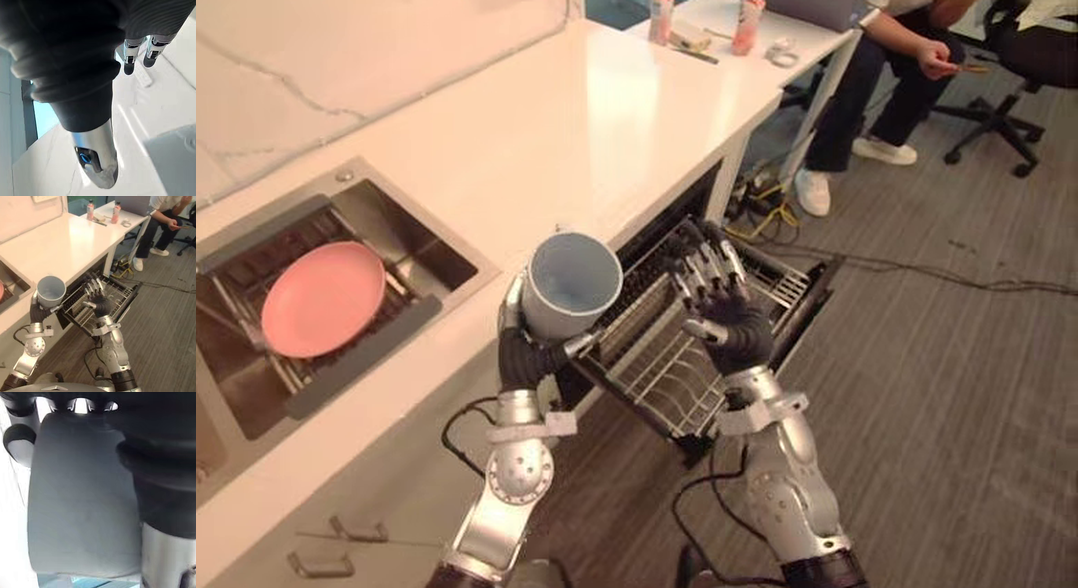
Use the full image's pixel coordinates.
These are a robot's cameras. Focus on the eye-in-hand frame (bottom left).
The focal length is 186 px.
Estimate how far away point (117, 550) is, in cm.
8.2
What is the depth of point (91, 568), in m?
0.084
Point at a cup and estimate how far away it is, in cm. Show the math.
Pixel: (85, 494)
Endpoints: (83, 575), (87, 414)
Apparent size = √((87 − 83)² + (575 − 414)²) = 161 px
True size ≈ 7.8 cm
Distance = focal length × true size ÷ apparent size = 186 × 7.8 ÷ 161 = 9.0 cm
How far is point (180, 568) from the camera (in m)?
0.070
